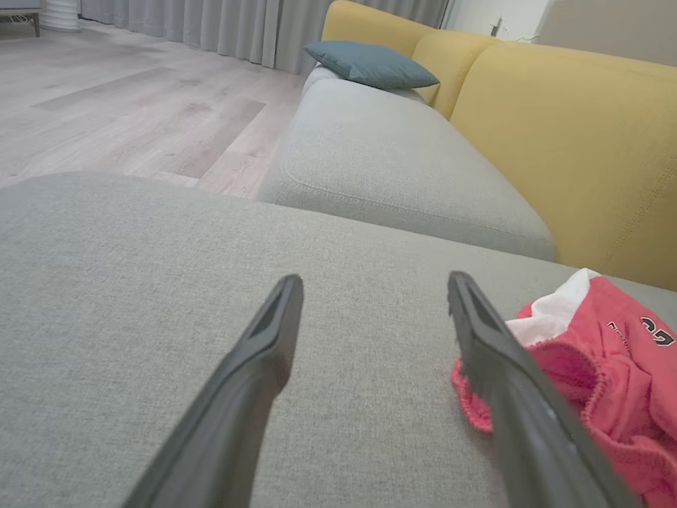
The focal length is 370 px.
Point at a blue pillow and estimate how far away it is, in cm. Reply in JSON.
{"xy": [375, 65], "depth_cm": 155.5}
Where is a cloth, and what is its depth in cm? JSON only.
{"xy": [663, 405], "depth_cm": 21.4}
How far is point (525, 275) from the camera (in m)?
0.429
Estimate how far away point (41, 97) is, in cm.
141.1
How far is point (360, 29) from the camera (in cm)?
255.8
